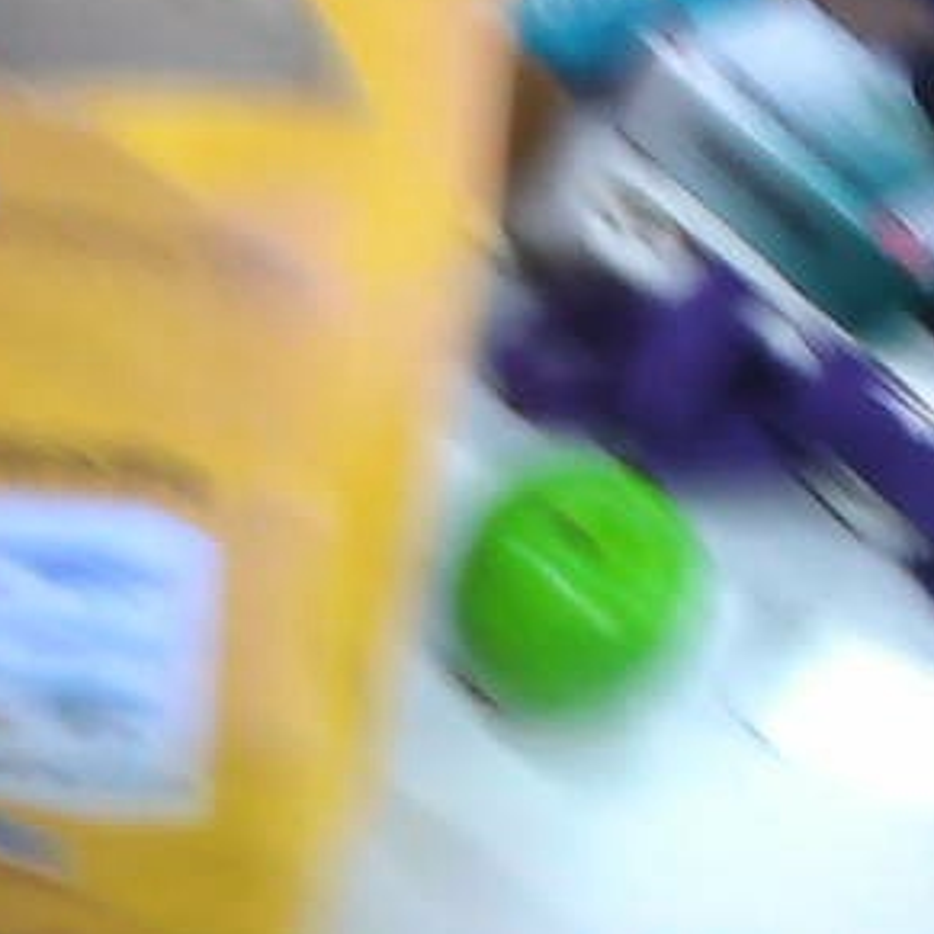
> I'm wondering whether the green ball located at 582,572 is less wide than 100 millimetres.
yes
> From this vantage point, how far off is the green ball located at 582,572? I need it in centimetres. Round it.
Estimated at 43 centimetres.
